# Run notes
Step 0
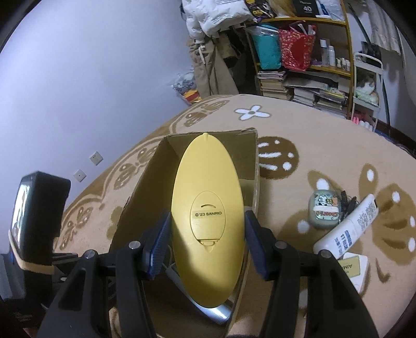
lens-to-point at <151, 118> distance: 116.0 centimetres.
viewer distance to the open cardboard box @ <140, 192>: 18.9 centimetres.
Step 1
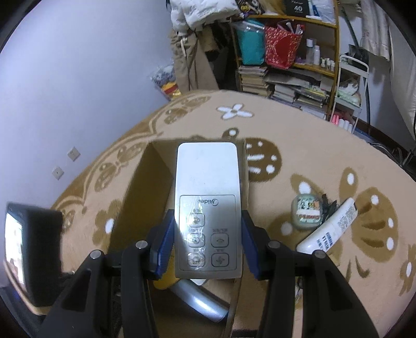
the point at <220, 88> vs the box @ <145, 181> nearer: The box @ <145, 181>.
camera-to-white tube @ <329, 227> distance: 17.2 centimetres.
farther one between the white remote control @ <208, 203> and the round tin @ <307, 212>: The round tin.
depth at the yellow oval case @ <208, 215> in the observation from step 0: 10.8 centimetres.
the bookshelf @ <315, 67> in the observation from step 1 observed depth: 63.2 centimetres.
